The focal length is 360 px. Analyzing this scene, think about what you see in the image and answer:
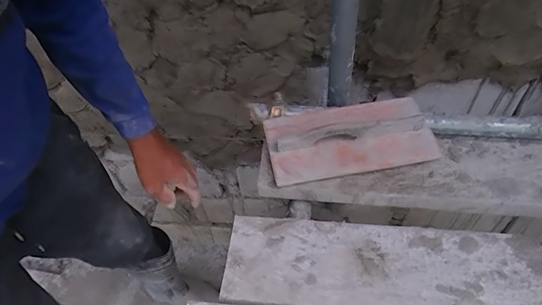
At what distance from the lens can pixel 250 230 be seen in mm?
626

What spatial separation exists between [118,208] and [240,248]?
0.850ft

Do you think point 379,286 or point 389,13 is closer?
point 379,286

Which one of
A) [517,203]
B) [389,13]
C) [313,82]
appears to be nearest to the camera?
[517,203]

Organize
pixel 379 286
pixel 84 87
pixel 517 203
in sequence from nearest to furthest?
1. pixel 84 87
2. pixel 379 286
3. pixel 517 203

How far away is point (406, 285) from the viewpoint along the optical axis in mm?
554

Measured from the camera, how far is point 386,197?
653 mm

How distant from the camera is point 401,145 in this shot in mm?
681

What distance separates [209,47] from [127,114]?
44.9 cm

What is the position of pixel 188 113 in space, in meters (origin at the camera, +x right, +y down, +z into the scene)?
(-0.239, -0.114, 1.050)

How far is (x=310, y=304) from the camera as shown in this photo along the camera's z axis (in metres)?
0.538

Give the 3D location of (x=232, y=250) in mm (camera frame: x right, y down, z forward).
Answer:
(-64, 162, 604)

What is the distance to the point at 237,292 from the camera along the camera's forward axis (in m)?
0.560

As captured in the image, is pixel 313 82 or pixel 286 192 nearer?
pixel 286 192

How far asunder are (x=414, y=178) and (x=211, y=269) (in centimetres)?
74.1

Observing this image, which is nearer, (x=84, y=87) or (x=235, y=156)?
(x=84, y=87)

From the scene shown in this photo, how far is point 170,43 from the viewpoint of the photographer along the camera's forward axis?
0.892 m

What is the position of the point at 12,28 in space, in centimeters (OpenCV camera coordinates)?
(-20.6, -9.9, 28.6)

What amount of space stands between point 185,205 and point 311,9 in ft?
3.127

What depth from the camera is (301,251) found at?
600mm

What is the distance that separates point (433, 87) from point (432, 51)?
0.316ft

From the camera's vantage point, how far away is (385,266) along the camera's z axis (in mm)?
574

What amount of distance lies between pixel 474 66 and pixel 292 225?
60.3 cm
